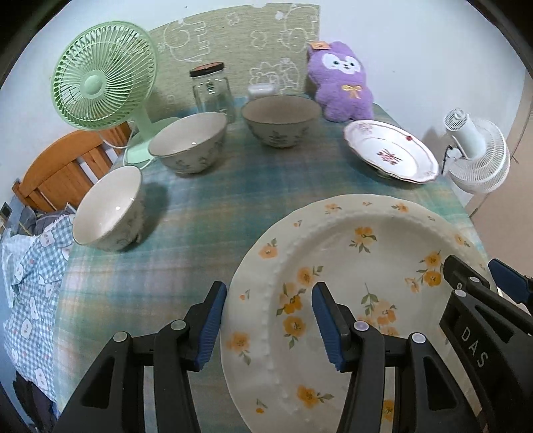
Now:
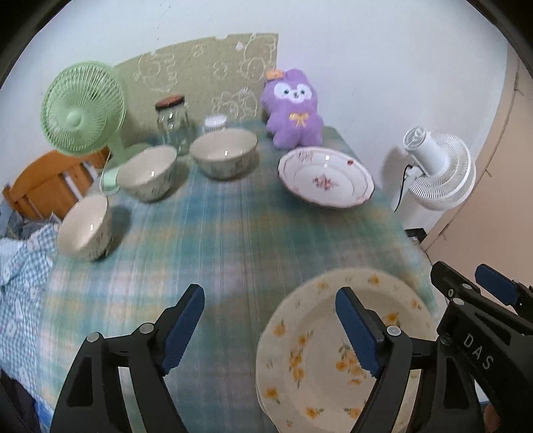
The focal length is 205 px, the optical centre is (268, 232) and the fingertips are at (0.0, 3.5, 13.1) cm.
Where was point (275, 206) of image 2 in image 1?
[347, 179]
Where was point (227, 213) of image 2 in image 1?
[294, 185]
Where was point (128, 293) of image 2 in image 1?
[174, 286]
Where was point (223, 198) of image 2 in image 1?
[286, 169]
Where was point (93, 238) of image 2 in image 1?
[121, 221]
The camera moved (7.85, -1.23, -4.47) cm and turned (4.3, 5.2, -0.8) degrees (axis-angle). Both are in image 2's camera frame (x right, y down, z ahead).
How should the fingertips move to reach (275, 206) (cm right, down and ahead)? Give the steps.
In image 1: (347, 179)
Lens distortion: too large to triangulate
Depth ~ 33.5 cm
Right of the camera = (x - centre x) * depth / focal length = (275 - 268) * 33.5 / 205 = 1.1 cm
Down from the camera = (y - centre y) * depth / focal length = (206 - 232) * 33.5 / 205 = -4.2 cm
Offset = (right, down, depth) - fingertips = (1.1, -4.2, 33.5) - (0.0, 3.5, 13.1) = (1.1, -7.7, 20.4) cm
Between the fingers? no
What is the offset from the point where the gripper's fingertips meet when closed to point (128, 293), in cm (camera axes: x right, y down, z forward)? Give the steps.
In image 1: (174, 286)
Lens distortion: too large to triangulate
Depth ~ 23.6 cm
Right of the camera ~ -20.3 cm
Down from the camera ~ 8.8 cm
Offset = (right, down, depth) - fingertips = (-20.3, 8.8, 23.6) - (0.0, 3.5, 13.1) = (-20.3, 5.3, 10.5) cm
Between the fingers? no
